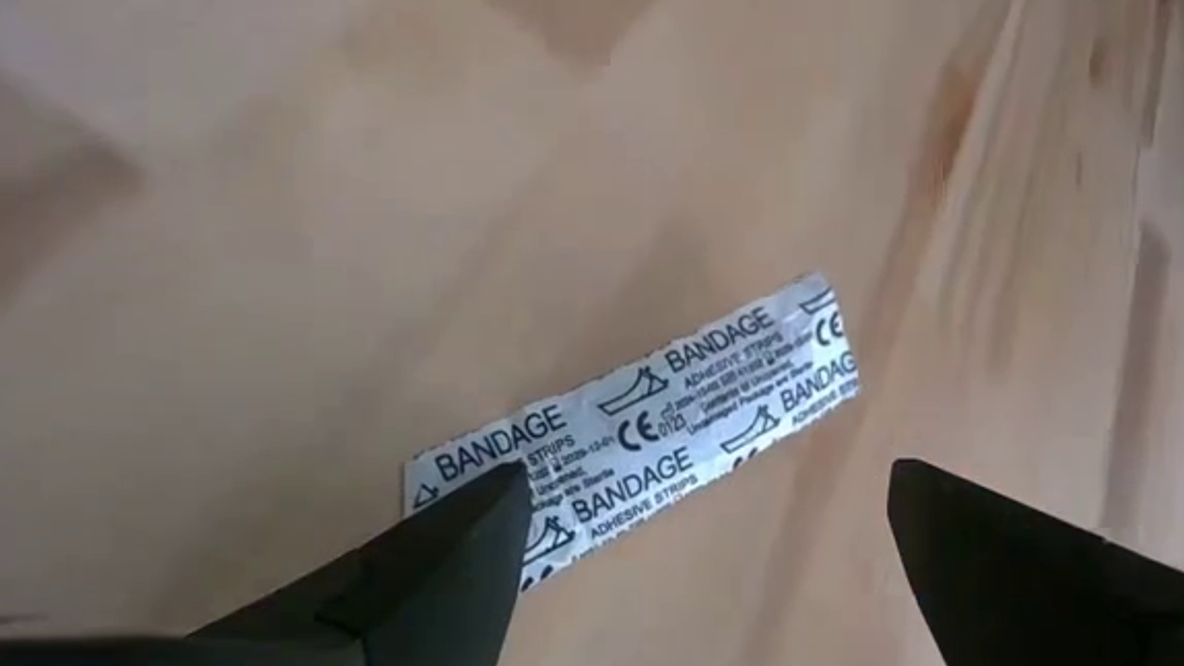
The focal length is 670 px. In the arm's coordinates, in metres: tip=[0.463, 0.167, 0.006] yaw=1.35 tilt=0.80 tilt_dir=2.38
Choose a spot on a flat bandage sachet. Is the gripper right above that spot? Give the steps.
Flat bandage sachet: at (642, 419)
Going straight down, the gripper lands at: (691, 489)
Offset right in the image ≈ -0.011 m
Offset up in the image ≈ 0.011 m
Image right, in the arm's axes = (cos(yaw), sin(yaw)) = (cos(1.35), sin(1.35)) = (0.219, 0.976)
Image up, in the arm's axes = (-sin(yaw), cos(yaw)) = (-0.976, 0.219)
Move = offset right * image right + offset up * image up = -0.011 * (0.219, 0.976) + 0.011 * (-0.976, 0.219) = (-0.013, -0.008) m
Target = tip + move = (0.463, 0.167) + (-0.013, -0.008) = (0.450, 0.159) m
Length of the move = sqrt((-0.013)^2 + (-0.008)^2) = 0.015 m
Lined up (within 0.02 m)? 0.015 < 0.02, so yes
